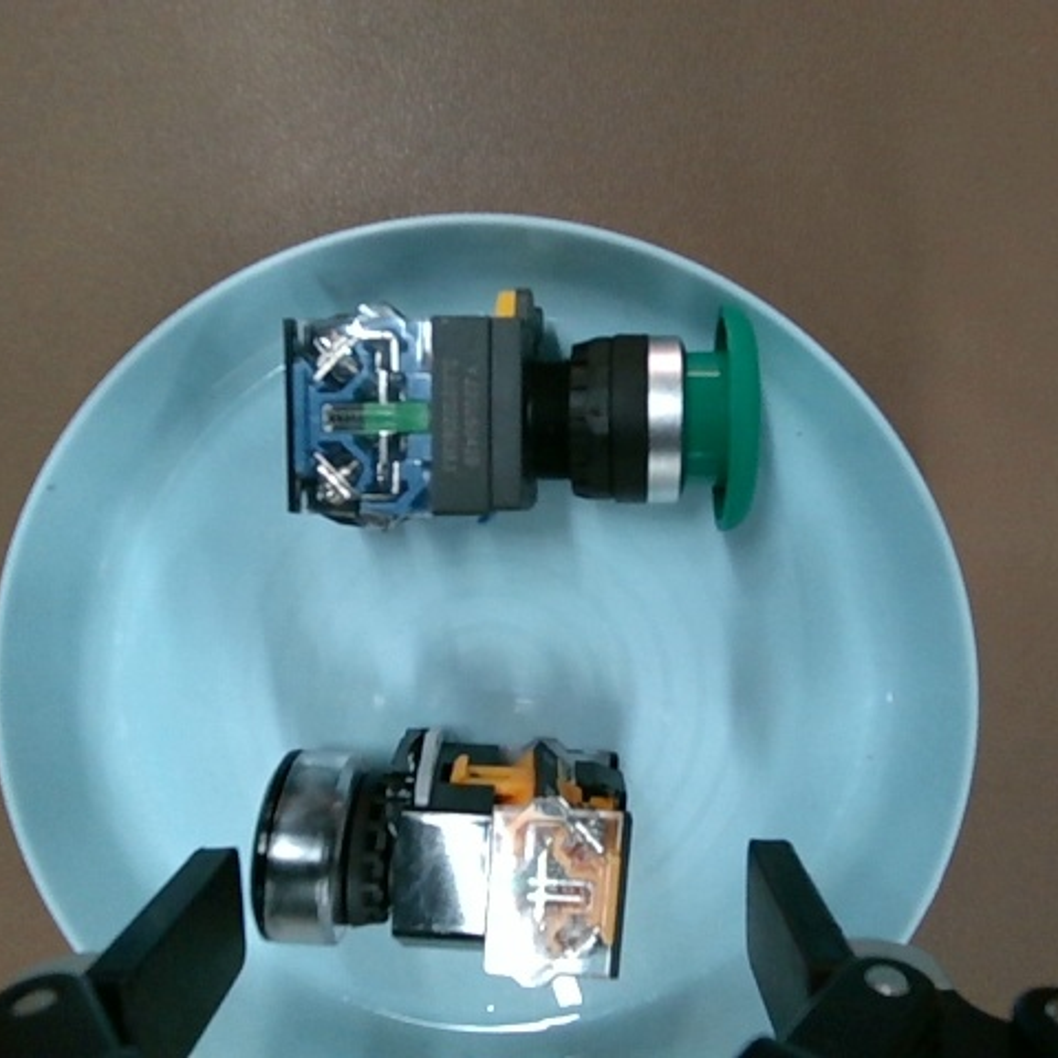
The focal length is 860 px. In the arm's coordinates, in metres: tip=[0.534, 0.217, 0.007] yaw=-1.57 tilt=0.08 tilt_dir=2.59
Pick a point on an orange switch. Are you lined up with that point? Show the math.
Orange switch: pixel (450, 849)
Spot straight below the gripper: (499, 861)
Offset right in the picture ≈ -0.007 m
Offset up in the picture ≈ 0.009 m
Picture right, in the arm's axes = (cos(yaw), sin(yaw)) = (cos(-1.57), sin(-1.57)) = (0.001, -1.000)
Picture up, in the arm's axes = (-sin(yaw), cos(yaw)) = (1.000, 0.001)
Move = offset right * picture right + offset up * picture up = -0.007 * (0.001, -1.000) + 0.009 * (1.000, 0.001) = (0.009, 0.007) m
New position = tip + move = (0.534, 0.217) + (0.009, 0.007) = (0.543, 0.224) m
Distance to move = sqrt(0.009^2 + 0.007^2) = 0.011 m
Lined up (within 0.02 m)? 0.011 < 0.02, so yes
